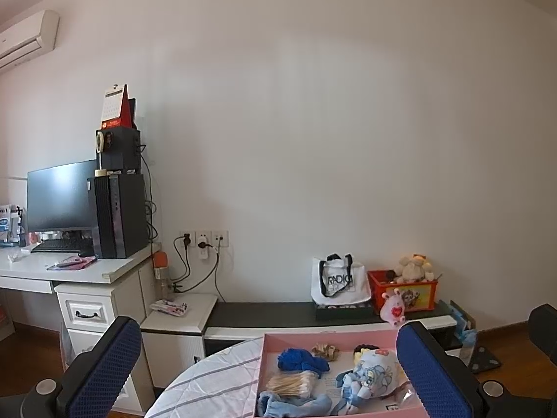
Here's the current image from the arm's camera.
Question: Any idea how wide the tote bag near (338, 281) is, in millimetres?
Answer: about 258 millimetres

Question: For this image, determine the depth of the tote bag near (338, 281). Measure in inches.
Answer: about 50.6 inches

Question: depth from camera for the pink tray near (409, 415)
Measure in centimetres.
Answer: about 29.6 centimetres

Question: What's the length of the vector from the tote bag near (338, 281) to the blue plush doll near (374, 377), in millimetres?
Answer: about 939 millimetres

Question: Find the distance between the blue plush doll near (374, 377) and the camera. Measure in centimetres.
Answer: about 36.5 centimetres

